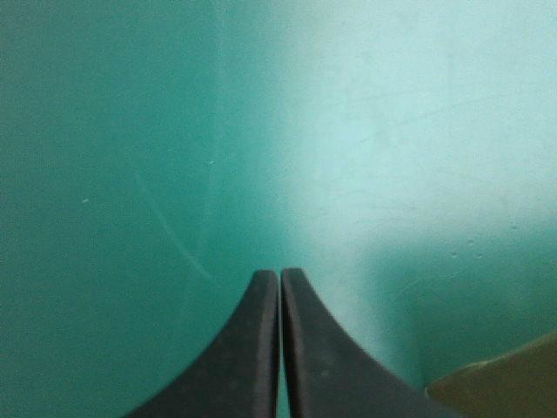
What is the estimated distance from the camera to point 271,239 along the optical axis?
0.285m

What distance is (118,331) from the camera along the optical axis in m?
0.279

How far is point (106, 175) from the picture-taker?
0.937ft

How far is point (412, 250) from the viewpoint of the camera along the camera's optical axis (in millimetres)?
286

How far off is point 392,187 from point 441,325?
95mm

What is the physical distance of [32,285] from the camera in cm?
28.0

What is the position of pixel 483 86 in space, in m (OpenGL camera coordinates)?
(0.141, 0.069, -0.295)

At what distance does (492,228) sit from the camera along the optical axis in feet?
0.940

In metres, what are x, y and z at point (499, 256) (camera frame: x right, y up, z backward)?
(0.147, -0.045, -0.285)

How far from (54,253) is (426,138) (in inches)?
10.11

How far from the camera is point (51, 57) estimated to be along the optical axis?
0.291 metres

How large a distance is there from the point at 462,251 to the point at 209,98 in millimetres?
197

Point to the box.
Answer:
(499,382)

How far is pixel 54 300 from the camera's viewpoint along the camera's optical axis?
0.279m

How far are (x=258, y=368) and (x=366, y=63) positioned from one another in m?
0.260
